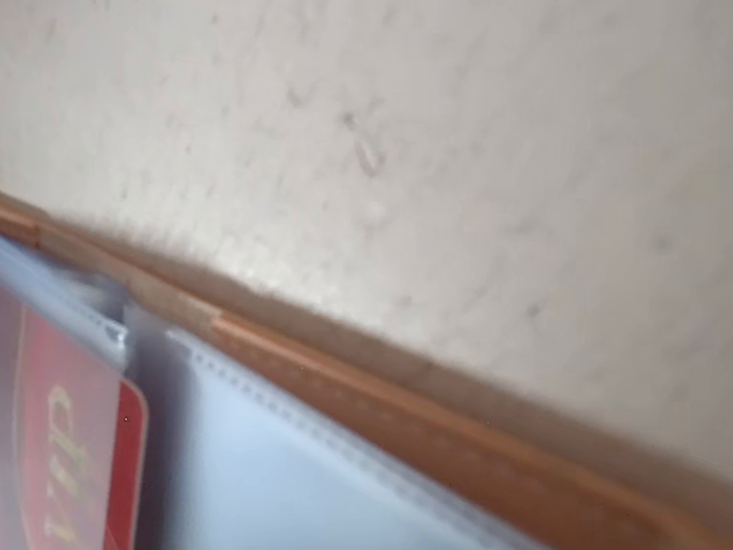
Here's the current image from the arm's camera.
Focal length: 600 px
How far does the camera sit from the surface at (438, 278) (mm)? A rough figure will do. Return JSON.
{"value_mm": 69}
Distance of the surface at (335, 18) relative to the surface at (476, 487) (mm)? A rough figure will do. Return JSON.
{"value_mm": 49}
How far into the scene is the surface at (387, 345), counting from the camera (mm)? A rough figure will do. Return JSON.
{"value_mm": 72}
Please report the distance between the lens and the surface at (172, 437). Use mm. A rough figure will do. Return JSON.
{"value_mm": 84}
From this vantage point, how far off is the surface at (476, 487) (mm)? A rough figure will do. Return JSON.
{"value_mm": 70}
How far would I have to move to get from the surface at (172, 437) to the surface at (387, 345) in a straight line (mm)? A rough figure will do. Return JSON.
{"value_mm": 36}
